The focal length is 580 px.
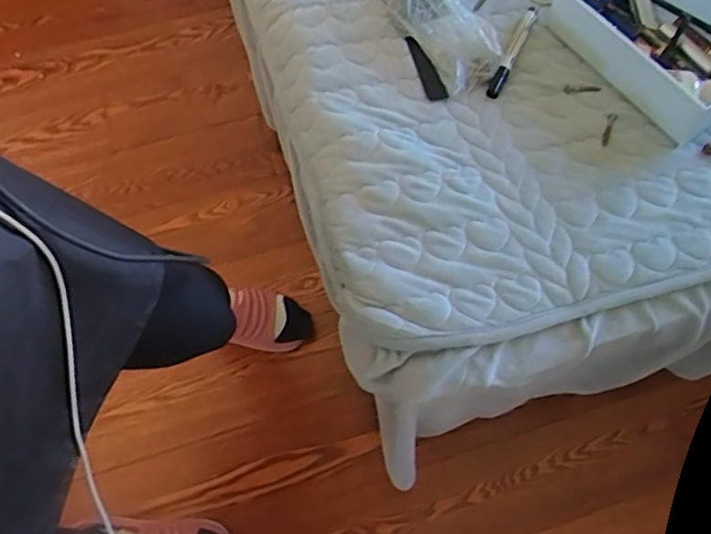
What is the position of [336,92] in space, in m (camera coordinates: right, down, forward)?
(-0.020, -0.192, 0.637)

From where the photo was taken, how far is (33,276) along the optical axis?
1.244 ft

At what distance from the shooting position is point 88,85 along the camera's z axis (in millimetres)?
1217

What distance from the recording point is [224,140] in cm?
115.0

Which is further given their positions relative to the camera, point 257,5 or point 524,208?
point 257,5

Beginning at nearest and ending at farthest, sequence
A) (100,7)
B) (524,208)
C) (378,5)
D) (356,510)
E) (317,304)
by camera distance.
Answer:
(524,208)
(378,5)
(356,510)
(317,304)
(100,7)

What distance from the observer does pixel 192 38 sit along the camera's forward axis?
1232 millimetres

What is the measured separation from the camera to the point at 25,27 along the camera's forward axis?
4.141 ft

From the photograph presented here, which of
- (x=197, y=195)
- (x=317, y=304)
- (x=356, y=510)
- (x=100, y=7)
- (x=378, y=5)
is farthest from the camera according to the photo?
(x=100, y=7)

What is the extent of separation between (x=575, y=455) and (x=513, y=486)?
116 millimetres

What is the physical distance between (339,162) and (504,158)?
172 mm

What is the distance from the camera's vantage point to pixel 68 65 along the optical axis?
1.229m

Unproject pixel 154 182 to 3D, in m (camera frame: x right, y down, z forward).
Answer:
(-0.380, -0.161, 1.124)

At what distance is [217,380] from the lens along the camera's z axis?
989 millimetres

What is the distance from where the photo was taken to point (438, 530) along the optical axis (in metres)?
0.895

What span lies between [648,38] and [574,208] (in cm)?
25.5

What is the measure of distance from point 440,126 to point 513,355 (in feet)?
0.840

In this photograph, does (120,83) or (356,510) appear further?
(120,83)

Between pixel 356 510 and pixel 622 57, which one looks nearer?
pixel 622 57

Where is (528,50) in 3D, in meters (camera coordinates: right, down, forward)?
(0.199, -0.250, 0.654)

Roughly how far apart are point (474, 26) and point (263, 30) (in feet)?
0.846

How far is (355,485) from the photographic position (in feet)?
3.013

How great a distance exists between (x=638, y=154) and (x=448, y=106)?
209mm
